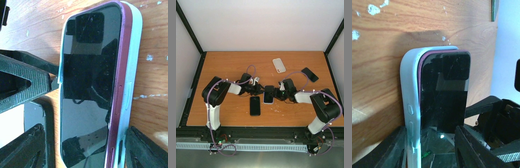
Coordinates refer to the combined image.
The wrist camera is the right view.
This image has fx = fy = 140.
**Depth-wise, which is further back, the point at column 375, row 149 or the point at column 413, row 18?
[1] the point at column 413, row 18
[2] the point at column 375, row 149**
[1]

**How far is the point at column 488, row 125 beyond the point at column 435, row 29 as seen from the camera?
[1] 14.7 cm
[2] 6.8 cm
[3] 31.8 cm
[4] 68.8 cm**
[2]

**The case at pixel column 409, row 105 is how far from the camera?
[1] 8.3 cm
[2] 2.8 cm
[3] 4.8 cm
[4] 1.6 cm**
[1]

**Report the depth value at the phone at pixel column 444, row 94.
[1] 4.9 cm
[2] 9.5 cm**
[2]

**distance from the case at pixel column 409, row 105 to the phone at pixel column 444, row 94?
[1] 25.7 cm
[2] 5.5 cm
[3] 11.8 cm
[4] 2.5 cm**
[4]

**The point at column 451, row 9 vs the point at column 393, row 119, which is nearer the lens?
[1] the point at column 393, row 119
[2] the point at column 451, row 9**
[1]

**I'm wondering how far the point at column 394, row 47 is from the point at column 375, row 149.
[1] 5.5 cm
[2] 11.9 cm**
[1]

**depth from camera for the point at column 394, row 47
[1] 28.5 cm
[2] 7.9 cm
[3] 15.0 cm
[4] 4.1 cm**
[2]

